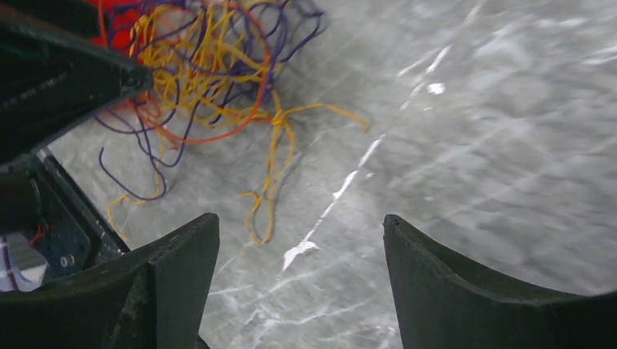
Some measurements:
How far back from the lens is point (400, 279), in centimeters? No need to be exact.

roughly 12 centimeters

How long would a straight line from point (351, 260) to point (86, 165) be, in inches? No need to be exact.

roughly 11 inches

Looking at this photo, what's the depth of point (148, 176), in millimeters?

roughly 300 millimeters

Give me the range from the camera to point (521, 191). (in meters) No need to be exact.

roughly 0.18 meters

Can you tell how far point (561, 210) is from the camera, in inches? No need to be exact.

roughly 7 inches

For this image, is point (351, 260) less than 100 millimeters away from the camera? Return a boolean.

false

